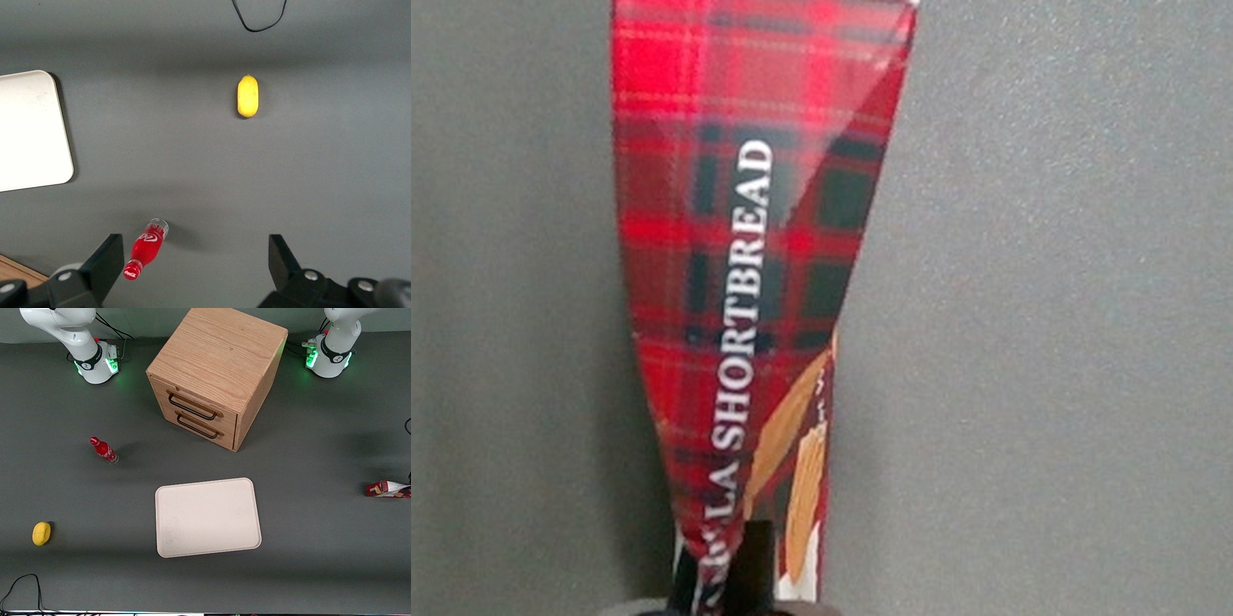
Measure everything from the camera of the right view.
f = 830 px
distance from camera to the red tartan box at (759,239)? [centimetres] 11 centimetres
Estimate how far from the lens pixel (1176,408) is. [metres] 0.23 metres
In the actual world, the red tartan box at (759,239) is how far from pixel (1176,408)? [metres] 0.17 metres
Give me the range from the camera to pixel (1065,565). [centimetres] 24 centimetres
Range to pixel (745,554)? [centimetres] 14 centimetres
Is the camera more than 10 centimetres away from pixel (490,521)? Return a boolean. True
